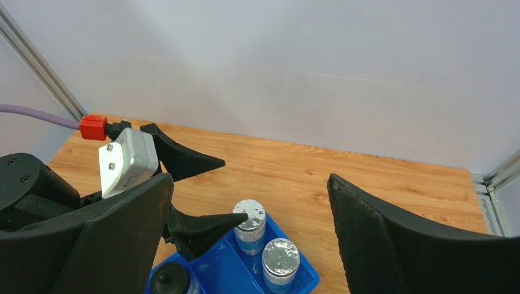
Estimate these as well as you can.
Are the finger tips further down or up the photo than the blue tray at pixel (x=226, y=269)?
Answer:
up
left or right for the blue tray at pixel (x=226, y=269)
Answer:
left
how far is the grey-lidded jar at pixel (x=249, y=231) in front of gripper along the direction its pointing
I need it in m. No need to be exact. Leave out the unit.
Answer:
0.09
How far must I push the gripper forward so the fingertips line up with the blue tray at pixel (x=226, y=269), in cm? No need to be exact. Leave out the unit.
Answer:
7
